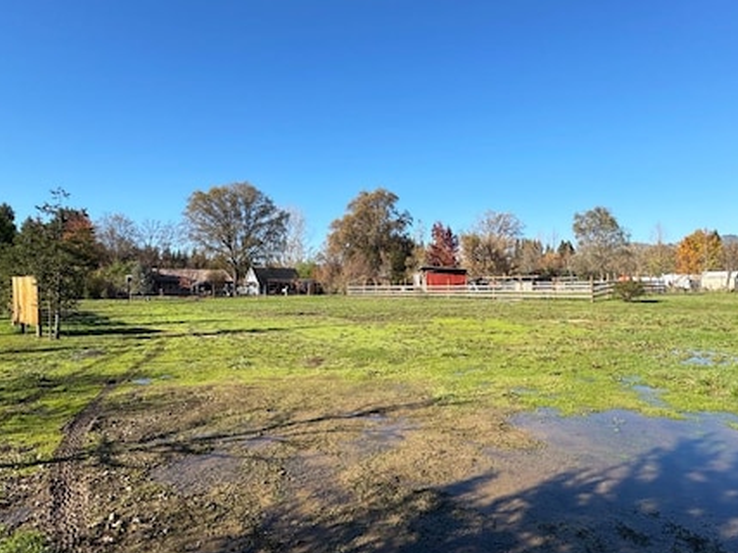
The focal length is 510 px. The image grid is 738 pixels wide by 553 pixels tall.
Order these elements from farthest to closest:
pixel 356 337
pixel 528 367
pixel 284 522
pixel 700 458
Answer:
pixel 356 337 > pixel 528 367 > pixel 700 458 > pixel 284 522

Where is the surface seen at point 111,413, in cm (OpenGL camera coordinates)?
(-437, -236, -895)

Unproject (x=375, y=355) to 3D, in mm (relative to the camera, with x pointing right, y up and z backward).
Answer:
(240, -2315, -14832)

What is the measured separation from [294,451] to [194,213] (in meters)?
67.0

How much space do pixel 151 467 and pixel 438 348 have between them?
1064cm

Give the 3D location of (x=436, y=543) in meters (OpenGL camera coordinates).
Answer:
(0.59, -2.31, -4.35)

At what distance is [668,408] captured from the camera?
27.4 ft

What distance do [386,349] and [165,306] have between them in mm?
33721

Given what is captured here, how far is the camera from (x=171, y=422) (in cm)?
839

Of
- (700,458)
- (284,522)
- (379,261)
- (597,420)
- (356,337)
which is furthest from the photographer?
(379,261)

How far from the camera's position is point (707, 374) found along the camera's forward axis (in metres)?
10.8

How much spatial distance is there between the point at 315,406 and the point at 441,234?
70432mm

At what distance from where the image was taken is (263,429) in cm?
787

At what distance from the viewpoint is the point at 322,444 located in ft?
23.1

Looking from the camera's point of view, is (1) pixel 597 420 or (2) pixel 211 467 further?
(1) pixel 597 420

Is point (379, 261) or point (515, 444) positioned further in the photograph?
point (379, 261)

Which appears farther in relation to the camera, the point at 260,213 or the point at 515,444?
the point at 260,213

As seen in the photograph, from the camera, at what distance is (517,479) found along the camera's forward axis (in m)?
5.67

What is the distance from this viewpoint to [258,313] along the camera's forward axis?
112 ft

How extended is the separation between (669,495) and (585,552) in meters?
1.72

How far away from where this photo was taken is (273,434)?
24.9 feet

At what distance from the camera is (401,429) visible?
765cm

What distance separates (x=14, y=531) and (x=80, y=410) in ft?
16.0
